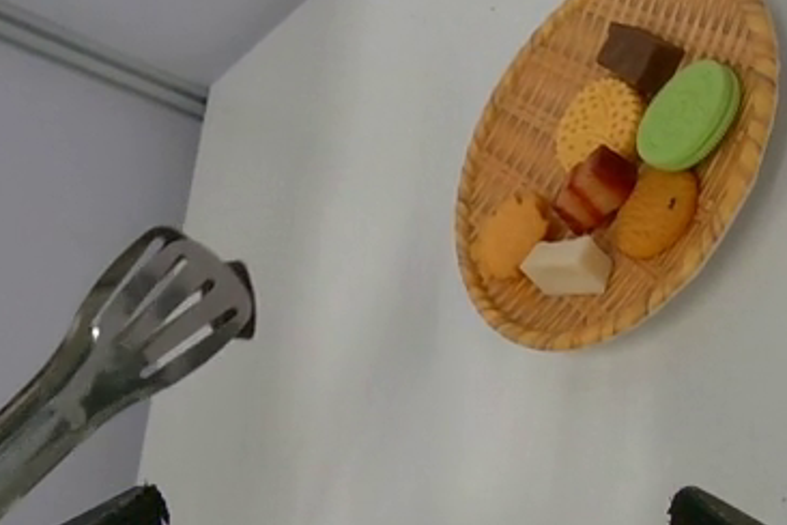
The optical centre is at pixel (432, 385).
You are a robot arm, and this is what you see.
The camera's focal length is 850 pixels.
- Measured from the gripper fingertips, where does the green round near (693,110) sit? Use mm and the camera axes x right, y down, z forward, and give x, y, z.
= (104, -126, 173)
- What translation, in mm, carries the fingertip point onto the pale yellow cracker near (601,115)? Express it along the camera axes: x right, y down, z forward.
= (78, -139, 221)
